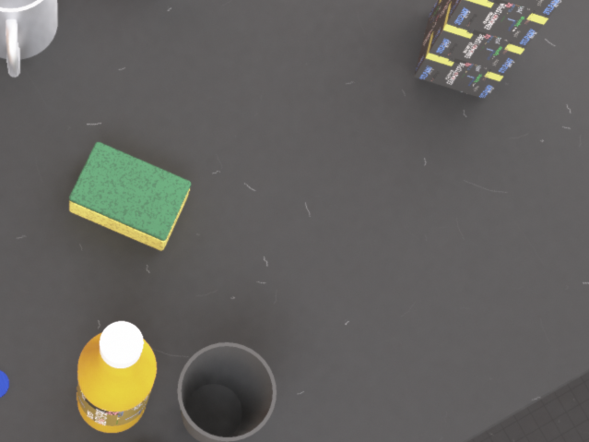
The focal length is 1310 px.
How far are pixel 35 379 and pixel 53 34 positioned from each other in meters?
0.322

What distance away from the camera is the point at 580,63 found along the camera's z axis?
1305 mm

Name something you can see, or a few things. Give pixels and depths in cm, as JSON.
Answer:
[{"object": "sponge", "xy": [129, 196], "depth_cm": 115.0}]

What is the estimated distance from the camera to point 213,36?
1.249 m

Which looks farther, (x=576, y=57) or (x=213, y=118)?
(x=576, y=57)

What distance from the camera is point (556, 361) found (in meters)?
1.207

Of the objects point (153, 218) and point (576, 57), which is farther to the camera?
point (576, 57)

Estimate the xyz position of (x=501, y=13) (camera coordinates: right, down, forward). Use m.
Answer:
(0.178, -0.178, 1.119)

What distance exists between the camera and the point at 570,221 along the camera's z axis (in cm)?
125.2

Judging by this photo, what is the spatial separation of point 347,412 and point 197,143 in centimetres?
28.3

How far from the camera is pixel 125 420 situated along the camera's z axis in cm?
106.8

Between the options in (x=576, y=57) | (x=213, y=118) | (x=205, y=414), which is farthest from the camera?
(x=576, y=57)

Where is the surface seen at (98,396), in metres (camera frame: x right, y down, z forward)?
(-0.148, 0.132, 0.986)

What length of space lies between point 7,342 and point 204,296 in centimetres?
17.6

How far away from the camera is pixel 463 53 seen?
120.1 cm

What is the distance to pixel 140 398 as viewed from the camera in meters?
0.997

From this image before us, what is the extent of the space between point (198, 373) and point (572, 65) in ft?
1.646

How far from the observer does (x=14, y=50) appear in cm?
112.7
